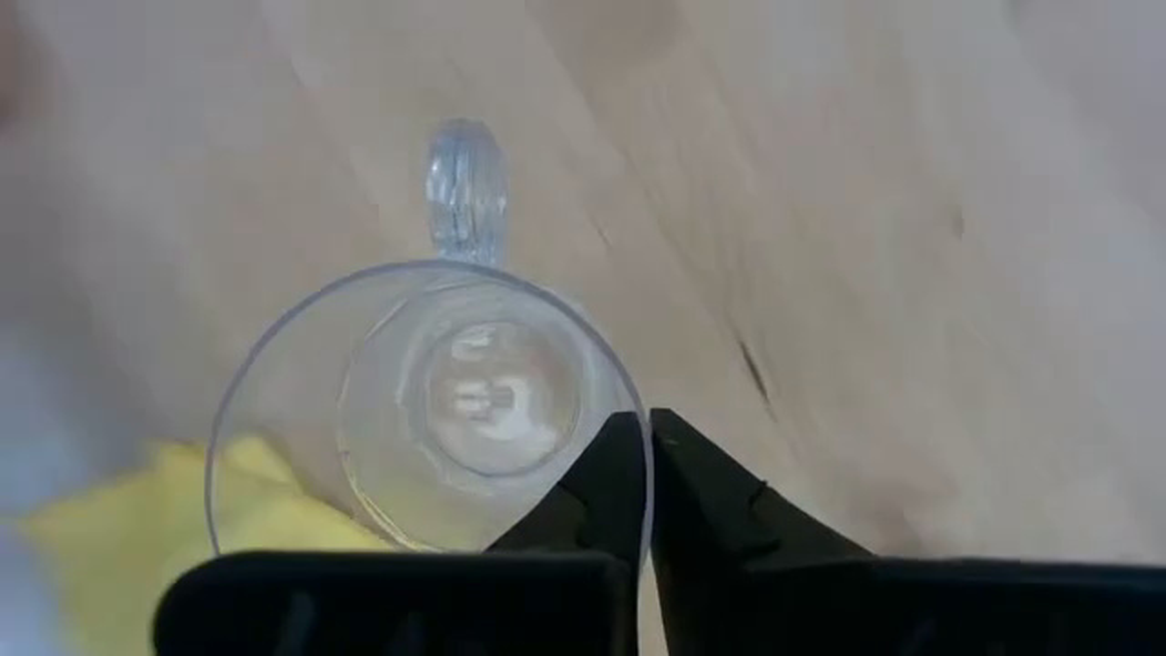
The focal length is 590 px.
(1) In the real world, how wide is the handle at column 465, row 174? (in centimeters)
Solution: 3.4cm
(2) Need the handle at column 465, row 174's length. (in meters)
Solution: 0.057m
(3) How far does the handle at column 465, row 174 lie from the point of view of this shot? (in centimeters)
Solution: 23.9cm
